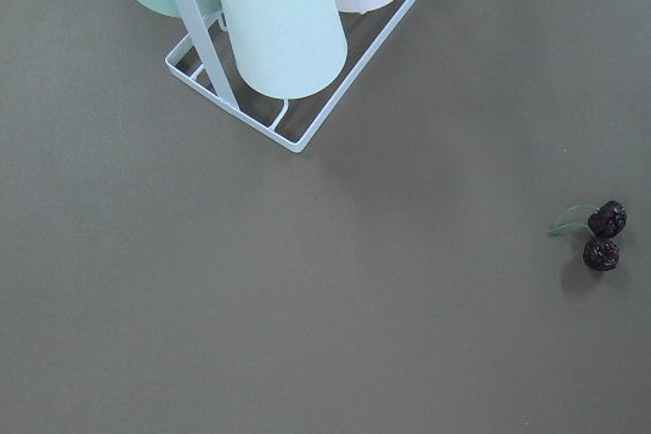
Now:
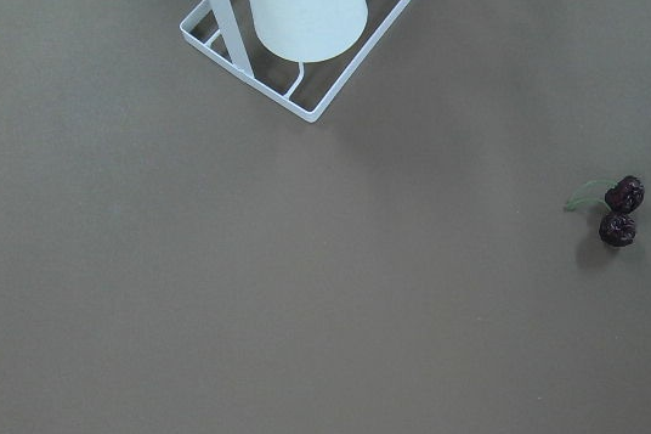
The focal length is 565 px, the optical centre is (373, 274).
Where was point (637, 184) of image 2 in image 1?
[619, 209]
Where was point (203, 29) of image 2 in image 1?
[187, 64]
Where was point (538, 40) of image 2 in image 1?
[520, 66]
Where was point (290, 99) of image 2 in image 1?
[275, 130]
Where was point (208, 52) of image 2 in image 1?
[193, 85]
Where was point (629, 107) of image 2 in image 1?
[611, 131]
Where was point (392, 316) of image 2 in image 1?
[379, 344]
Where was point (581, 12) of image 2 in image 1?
[561, 37]
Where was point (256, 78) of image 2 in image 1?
[241, 110]
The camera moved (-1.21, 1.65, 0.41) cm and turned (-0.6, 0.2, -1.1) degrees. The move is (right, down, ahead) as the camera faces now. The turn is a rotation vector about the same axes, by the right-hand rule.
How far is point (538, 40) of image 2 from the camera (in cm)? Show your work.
Match in image 1: (520, 66)
Lens distortion: small
Without the rotation = (520, 66) rotated by (0.6, -0.2, 1.1) degrees = (522, 62)
Parallax in y = 62 − 40 = 22 px
Pixels from centre = 62 − 274 = -212 px
Depth = (focal length × move down − pixels from centre × move ahead) ÷ parallax = (565 × 1.65 − (-212) × 0.41) ÷ 22 = (932.25 − (-86.92)) ÷ 22 = 1019.17 ÷ 22 = 46.3 cm
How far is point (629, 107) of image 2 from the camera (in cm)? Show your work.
Match in image 1: (611, 131)
Lens distortion: small
Without the rotation = (611, 131) rotated by (0.6, -0.2, 1.1) degrees = (612, 129)
Parallax in y = 129 − 107 = 22 px
Pixels from centre = 129 − 274 = -145 px
Depth = (focal length × move down − pixels from centre × move ahead) ÷ parallax = (565 × 1.65 − (-145) × 0.41) ÷ 22 = (932.25 − (-59.45)) ÷ 22 = 991.7 ÷ 22 = 45.1 cm
